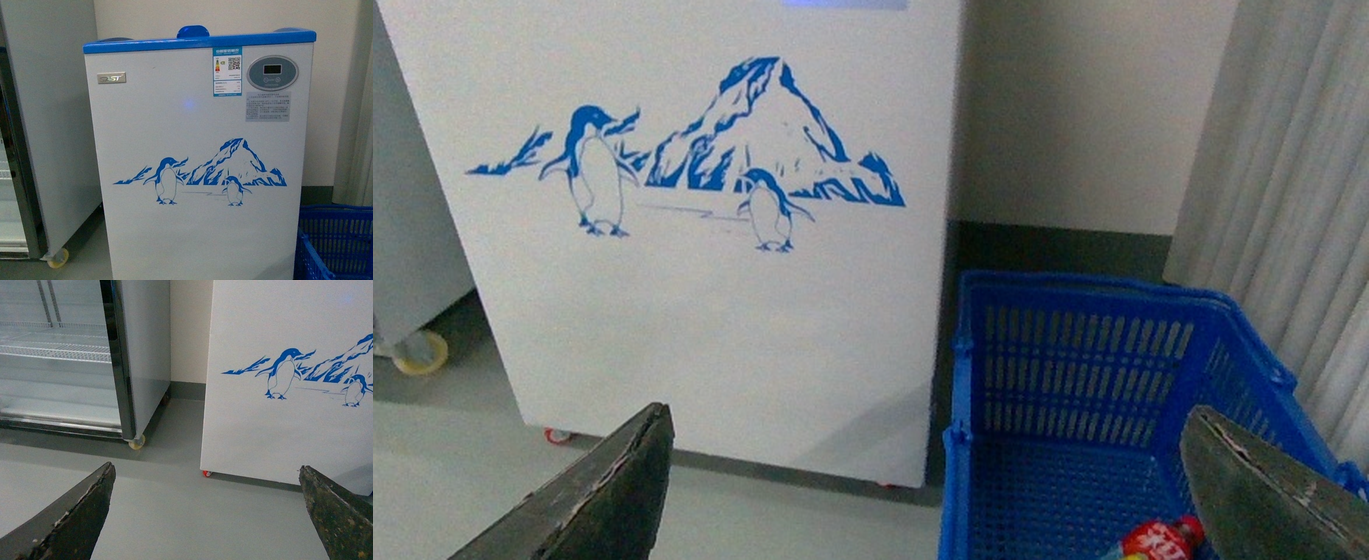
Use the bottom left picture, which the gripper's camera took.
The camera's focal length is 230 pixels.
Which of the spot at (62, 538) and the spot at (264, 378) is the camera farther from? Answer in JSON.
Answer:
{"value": "spot at (264, 378)"}
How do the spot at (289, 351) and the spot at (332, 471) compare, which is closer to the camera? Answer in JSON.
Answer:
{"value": "spot at (289, 351)"}
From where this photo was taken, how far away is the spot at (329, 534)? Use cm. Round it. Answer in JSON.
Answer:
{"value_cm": 8}
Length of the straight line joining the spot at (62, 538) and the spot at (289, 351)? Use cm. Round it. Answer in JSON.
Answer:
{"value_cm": 54}
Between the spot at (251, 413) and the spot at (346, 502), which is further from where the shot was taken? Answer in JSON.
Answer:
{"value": "spot at (251, 413)"}
